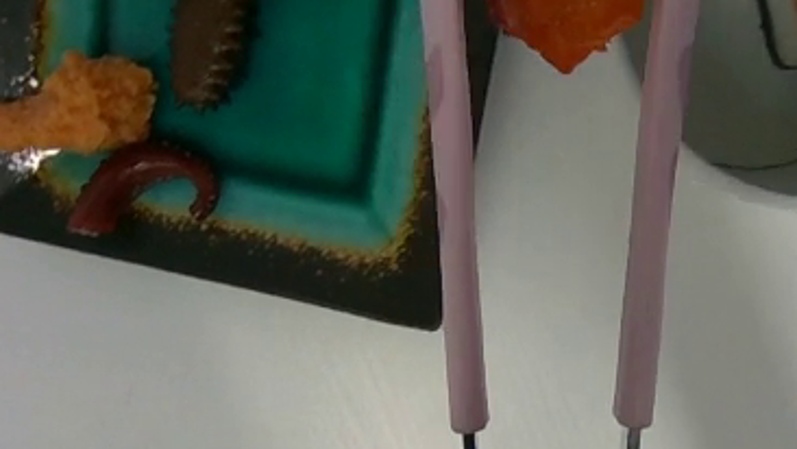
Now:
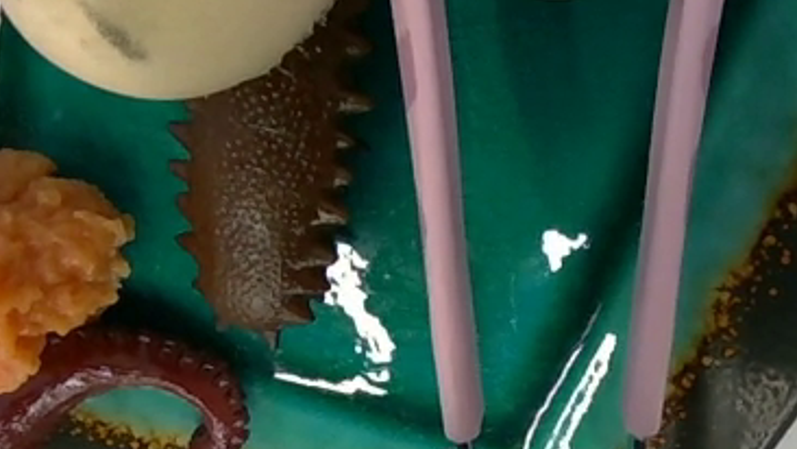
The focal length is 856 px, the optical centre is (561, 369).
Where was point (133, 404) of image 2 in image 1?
[163, 195]
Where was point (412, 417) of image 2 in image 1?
[305, 183]
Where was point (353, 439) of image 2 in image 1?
[276, 201]
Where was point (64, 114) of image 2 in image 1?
[130, 42]
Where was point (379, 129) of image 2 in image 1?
[264, 19]
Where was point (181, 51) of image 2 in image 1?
out of view
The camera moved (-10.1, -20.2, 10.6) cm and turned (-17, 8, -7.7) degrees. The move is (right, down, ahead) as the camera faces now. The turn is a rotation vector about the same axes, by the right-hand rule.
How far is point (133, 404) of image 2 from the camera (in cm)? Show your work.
In image 1: (163, 195)
Lens distortion: small
With the camera's turn undone = (163, 195) rotated by (17, -8, 7.7) degrees = (-7, -201)
Parallax in y = -201 - 404 = -605 px
Pixels from centre = -201 - 369 = -570 px
Depth = (focal length × move down - pixels from centre × move ahead) / parallax = (856 × (-20.2) - (-570) × 10.6) / (-605) = (-17291.2 - (-6042)) / (-605) = -11249.2 / (-605) = 18.6 cm
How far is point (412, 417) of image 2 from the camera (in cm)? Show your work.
In image 1: (305, 183)
Lens distortion: small
With the camera's turn undone = (305, 183) rotated by (17, -8, 7.7) degrees = (176, -181)
Parallax in y = -181 - 417 = -598 px
Pixels from centre = -181 - 369 = -550 px
Depth = (focal length × move down - pixels from centre × move ahead) / parallax = (856 × (-20.2) - (-550) × 10.6) / (-598) = (-17291.2 - (-5830)) / (-598) = -11461.2 / (-598) = 19.2 cm
